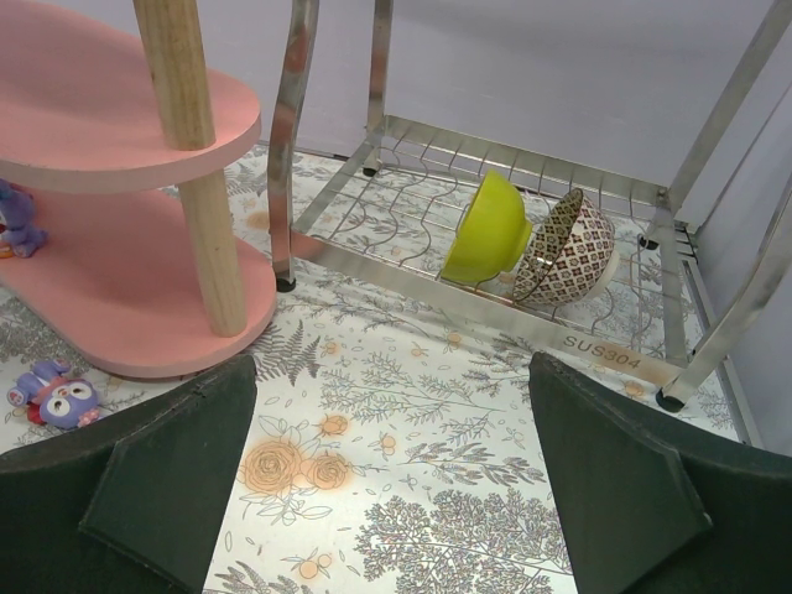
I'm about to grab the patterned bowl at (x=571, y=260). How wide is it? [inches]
3 in
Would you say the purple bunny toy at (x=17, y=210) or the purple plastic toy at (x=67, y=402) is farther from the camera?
the purple bunny toy
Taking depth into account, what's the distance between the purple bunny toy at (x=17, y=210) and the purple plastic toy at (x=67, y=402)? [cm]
20 cm
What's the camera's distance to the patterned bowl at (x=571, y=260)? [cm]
40 cm
